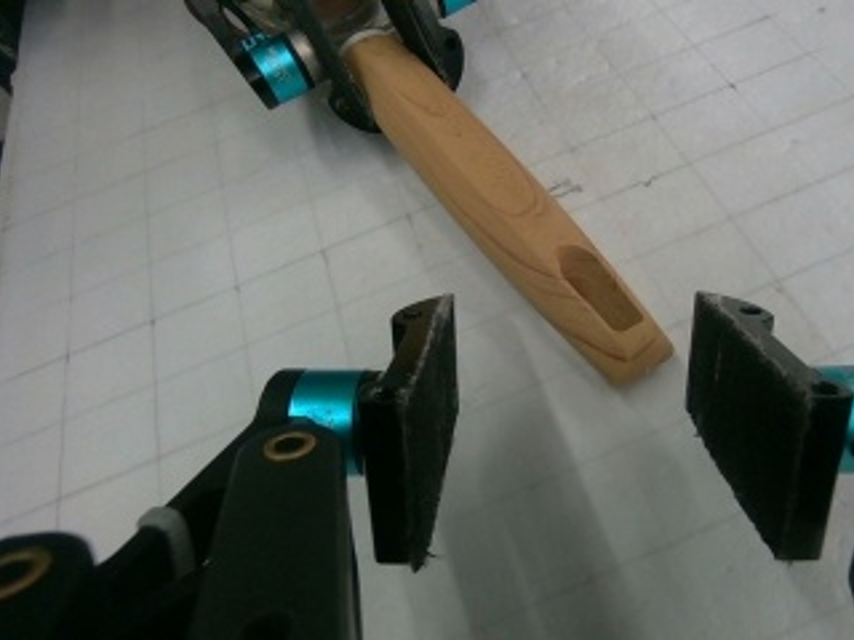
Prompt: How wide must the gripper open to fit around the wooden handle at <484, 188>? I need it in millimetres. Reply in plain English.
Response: For the wooden handle at <484, 188>, the width is 19 mm.

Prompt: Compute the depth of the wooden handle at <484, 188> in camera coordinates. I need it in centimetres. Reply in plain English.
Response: The distance from the camera to the wooden handle at <484, 188> is 12.4 cm.

